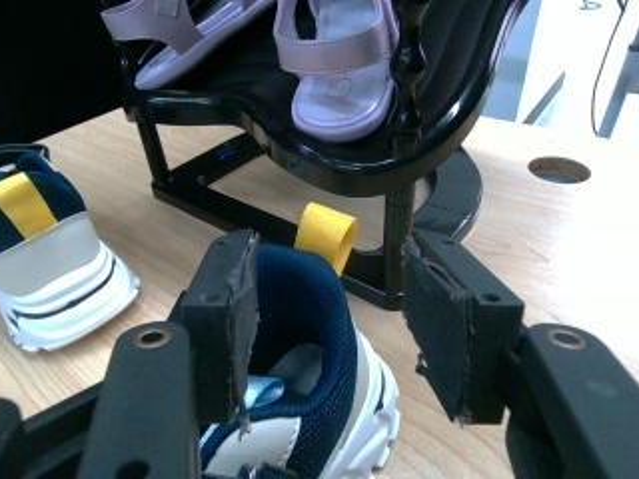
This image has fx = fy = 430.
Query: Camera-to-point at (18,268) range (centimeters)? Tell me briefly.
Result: About 23.9 cm.
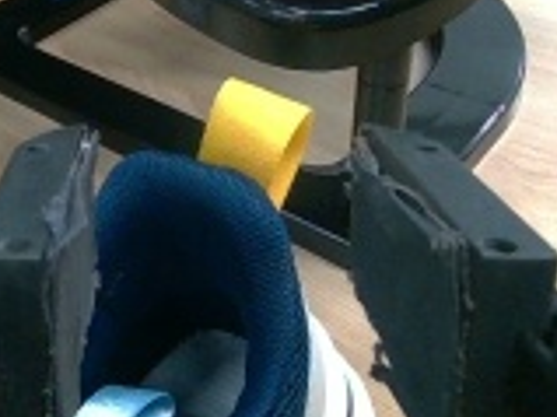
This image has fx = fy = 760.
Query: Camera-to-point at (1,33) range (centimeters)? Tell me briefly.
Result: About 38.0 cm.
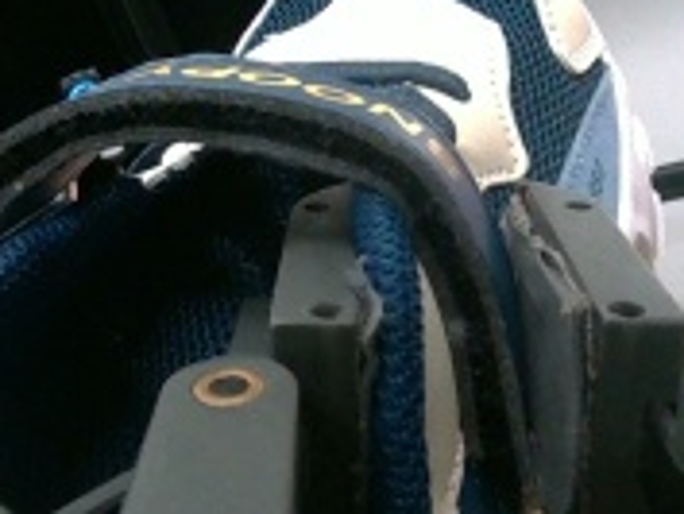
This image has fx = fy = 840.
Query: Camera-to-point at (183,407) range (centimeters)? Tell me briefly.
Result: About 6.8 cm.
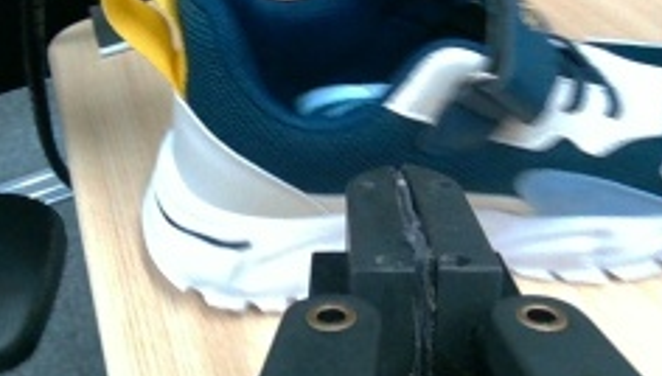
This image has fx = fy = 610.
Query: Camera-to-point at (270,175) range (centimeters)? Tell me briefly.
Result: About 17.6 cm.
